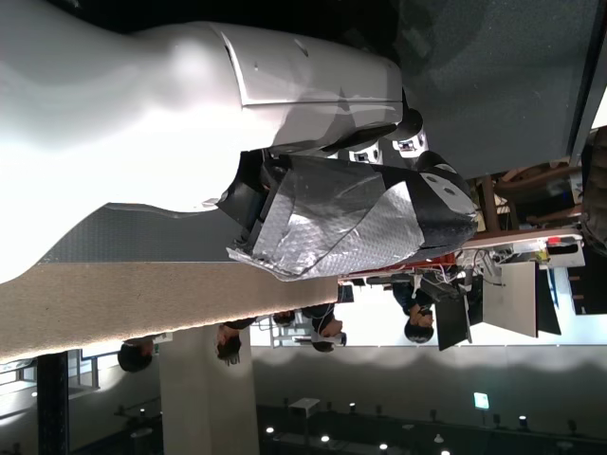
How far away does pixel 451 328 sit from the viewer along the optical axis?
219.5 cm

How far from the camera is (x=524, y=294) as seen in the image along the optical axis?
183.7cm
